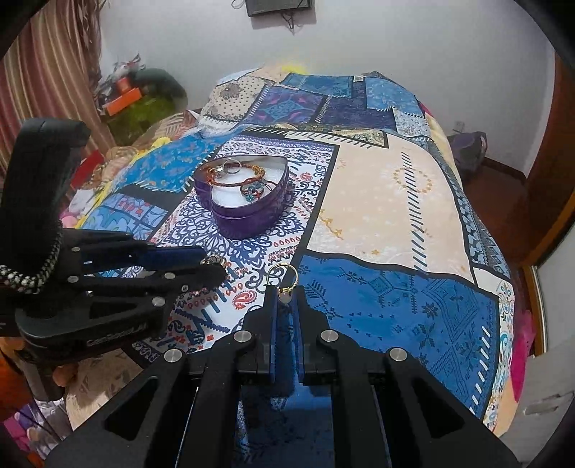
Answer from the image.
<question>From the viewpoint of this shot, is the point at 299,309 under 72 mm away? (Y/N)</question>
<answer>N.</answer>
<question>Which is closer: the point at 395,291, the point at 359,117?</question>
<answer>the point at 395,291</answer>
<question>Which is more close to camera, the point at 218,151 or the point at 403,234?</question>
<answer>That would be the point at 403,234.</answer>
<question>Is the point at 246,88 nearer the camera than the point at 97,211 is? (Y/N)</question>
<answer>N.</answer>
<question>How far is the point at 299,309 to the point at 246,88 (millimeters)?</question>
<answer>Around 740 mm.</answer>
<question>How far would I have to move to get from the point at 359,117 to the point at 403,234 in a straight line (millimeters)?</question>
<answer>Somewhere around 478 mm.</answer>
